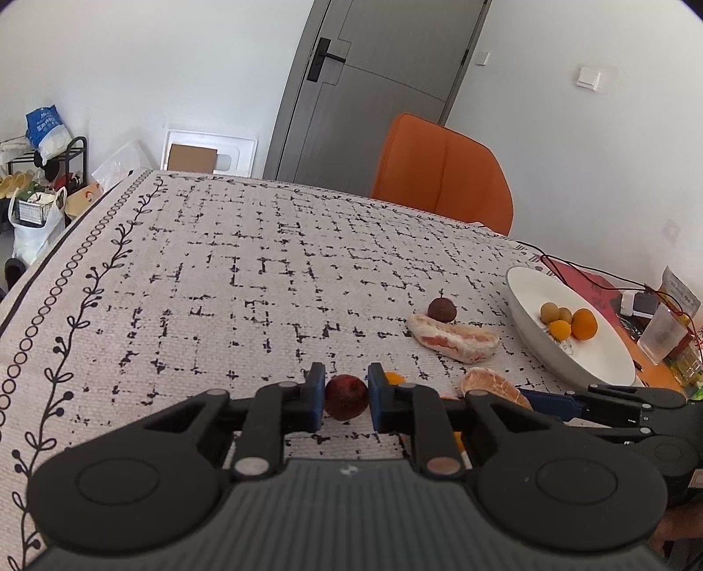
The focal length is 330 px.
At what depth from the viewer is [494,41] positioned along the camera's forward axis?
120.2 centimetres

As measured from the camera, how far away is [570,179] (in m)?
0.92

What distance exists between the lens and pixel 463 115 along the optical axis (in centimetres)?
147.7

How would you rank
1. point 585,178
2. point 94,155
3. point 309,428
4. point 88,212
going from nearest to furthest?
1. point 309,428
2. point 88,212
3. point 585,178
4. point 94,155

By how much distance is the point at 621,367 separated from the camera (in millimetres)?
281

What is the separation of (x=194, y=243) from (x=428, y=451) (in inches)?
10.54

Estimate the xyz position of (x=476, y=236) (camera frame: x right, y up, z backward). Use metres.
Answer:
(0.225, 0.098, -0.538)

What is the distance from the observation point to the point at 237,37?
1.11 meters

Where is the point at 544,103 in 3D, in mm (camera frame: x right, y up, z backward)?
(798, 771, -989)

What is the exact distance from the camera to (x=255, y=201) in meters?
0.38

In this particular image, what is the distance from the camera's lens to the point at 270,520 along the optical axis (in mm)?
44

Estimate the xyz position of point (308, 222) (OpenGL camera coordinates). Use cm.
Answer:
(-4.6, 8.1, -36.7)

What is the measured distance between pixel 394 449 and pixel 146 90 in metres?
1.74

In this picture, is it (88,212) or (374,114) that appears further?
(374,114)

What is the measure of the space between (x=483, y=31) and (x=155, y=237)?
195.6cm

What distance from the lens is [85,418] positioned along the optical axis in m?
0.12

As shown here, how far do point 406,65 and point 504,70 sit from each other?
1.659 feet

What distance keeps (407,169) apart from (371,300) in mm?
544

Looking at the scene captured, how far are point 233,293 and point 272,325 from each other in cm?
4.1

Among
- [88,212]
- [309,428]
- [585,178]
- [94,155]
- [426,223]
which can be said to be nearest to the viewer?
[309,428]

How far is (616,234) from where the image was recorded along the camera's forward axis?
75.8cm

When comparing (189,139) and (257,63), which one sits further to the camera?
(189,139)

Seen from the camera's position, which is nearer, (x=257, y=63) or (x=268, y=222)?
(x=268, y=222)
